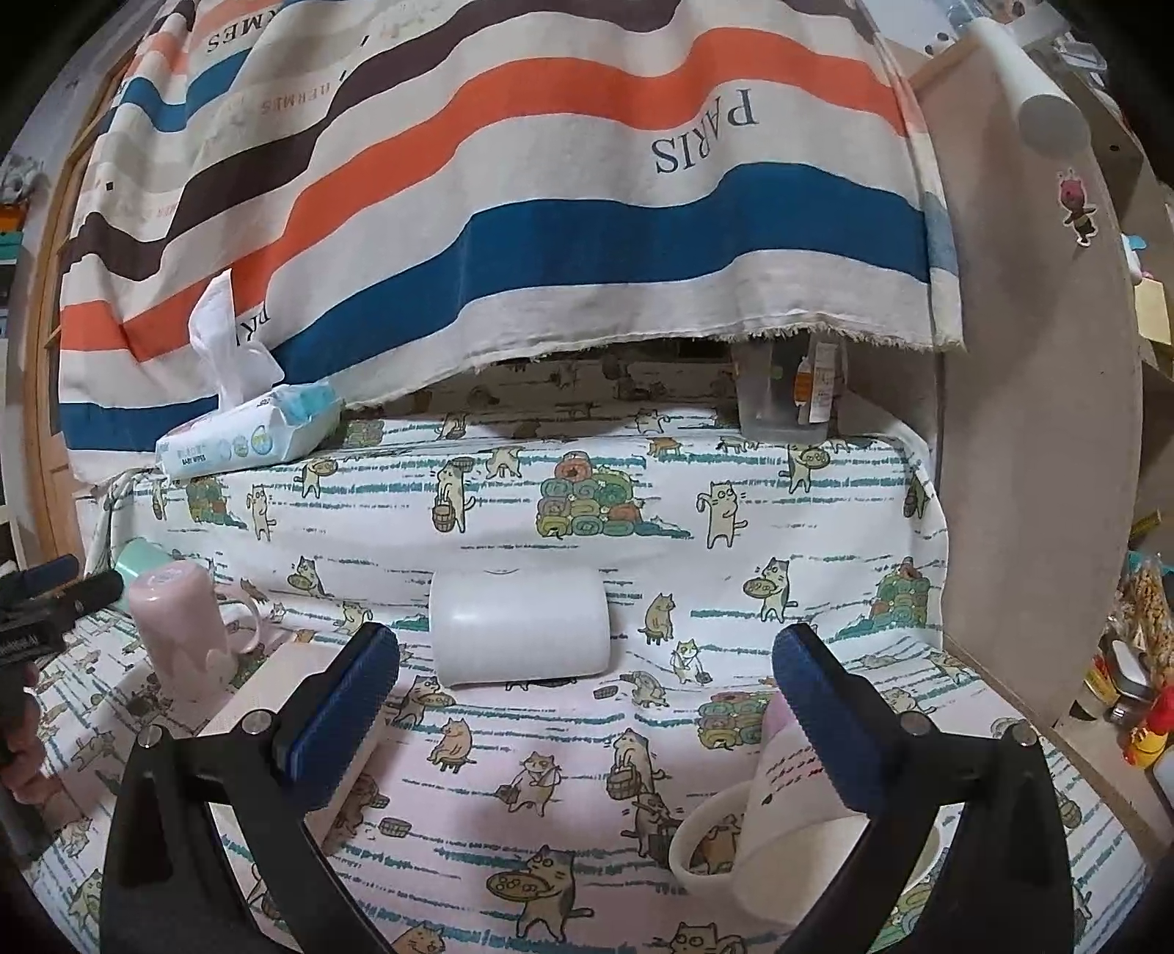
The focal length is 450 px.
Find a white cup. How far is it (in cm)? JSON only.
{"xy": [495, 624], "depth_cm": 26.0}
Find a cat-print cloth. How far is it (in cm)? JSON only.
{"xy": [511, 816], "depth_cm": 17.6}
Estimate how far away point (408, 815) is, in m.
0.170
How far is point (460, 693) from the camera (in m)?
0.277
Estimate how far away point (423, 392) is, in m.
0.469
